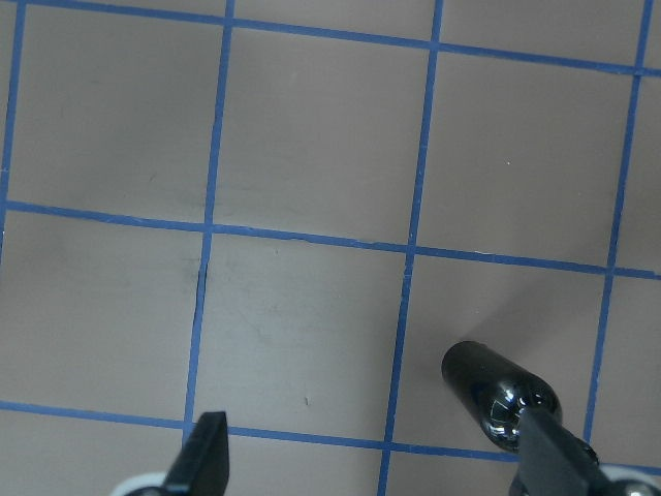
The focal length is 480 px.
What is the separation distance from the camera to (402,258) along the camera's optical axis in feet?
1.851

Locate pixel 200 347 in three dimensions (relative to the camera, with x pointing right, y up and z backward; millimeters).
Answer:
(-158, -119, -564)

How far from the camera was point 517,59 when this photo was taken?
1.826 ft

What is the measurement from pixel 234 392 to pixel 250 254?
0.165m

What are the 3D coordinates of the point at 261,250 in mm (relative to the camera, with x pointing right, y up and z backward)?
(-86, -4, -561)

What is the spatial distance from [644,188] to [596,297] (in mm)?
141

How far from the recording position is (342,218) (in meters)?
0.561

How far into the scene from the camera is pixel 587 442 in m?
0.576

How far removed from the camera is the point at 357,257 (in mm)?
563

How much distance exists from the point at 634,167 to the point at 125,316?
0.626 metres

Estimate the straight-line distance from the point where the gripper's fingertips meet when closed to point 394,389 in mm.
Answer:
429

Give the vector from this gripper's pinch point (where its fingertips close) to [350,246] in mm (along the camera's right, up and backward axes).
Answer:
(7, 59, -402)

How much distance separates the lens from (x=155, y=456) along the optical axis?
0.568m

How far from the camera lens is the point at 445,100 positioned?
0.557 meters

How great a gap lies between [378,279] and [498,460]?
26.3 centimetres

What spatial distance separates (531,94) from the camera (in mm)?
558

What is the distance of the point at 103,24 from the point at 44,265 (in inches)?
11.30

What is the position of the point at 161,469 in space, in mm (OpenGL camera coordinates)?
(-207, -266, -569)

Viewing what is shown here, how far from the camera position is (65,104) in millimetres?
550

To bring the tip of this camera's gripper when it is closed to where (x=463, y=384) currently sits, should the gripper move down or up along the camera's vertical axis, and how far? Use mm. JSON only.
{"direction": "down", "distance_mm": 79}

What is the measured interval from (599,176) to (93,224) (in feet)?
1.959

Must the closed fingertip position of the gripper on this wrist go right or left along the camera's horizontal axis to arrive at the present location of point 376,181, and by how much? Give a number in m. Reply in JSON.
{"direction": "right", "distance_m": 0.037}
